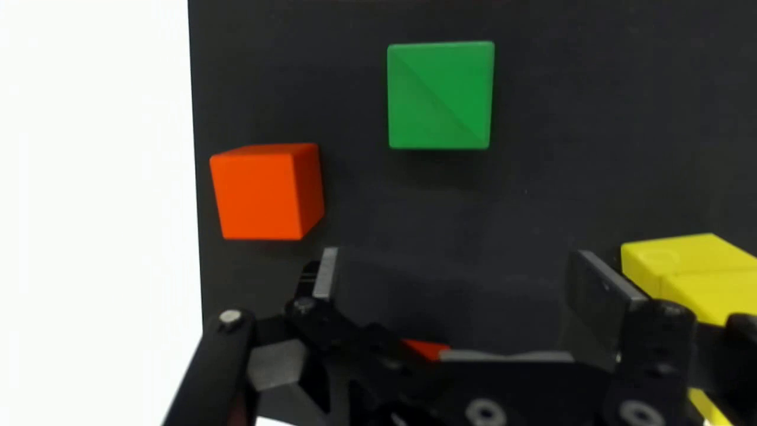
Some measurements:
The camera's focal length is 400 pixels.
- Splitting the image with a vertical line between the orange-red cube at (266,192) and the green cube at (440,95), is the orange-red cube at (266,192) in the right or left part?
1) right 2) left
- 2) left
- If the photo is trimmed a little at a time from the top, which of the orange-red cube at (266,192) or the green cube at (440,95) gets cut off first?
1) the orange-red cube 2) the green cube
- 2) the green cube
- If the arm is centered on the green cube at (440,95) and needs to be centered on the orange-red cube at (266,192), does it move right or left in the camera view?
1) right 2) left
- 2) left
